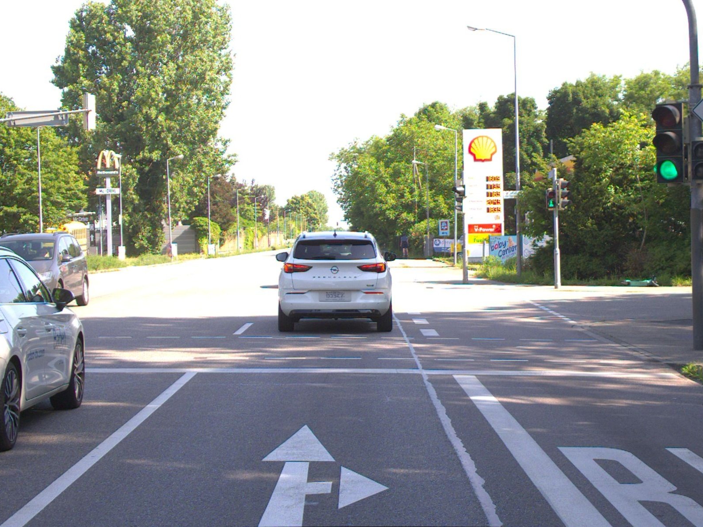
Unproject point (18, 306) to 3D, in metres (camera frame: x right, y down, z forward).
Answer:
(-2.42, 0.31, 10.96)

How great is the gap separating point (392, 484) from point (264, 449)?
1.55 meters

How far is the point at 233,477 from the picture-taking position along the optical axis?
9433 mm

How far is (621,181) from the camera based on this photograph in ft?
159

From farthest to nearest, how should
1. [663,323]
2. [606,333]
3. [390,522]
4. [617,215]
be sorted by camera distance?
[617,215]
[663,323]
[606,333]
[390,522]

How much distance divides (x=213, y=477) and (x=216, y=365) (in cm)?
818

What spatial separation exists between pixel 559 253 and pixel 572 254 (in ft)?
1.58

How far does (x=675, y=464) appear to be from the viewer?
10314 mm

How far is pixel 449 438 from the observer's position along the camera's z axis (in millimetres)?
11489

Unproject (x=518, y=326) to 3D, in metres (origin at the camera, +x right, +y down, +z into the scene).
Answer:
(2.82, 1.06, 25.34)

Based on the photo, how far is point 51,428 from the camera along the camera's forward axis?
11.9 m

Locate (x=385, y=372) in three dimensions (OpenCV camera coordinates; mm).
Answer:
(381, 1216, 16971)

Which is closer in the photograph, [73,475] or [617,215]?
[73,475]

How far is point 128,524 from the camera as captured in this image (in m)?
7.98

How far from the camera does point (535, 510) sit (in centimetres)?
846

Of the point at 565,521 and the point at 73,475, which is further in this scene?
the point at 73,475

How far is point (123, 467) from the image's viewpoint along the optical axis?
389 inches

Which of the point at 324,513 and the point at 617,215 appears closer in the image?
the point at 324,513

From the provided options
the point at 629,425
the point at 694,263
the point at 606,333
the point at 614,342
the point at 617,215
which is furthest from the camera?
the point at 617,215

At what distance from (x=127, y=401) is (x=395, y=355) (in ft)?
19.9

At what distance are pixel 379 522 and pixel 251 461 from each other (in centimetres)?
219

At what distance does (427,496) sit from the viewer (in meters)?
8.94

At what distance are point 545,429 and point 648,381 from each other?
4818mm
